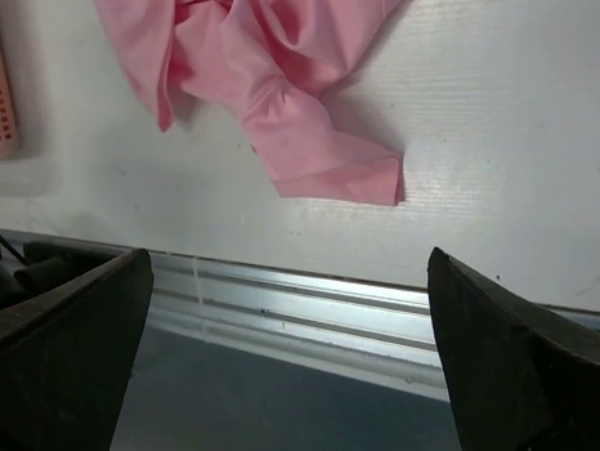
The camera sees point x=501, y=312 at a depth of 97 mm.
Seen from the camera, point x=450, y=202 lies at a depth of 356 mm.
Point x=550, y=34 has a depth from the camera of 292 mm.
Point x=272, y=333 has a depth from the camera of 480 mm.
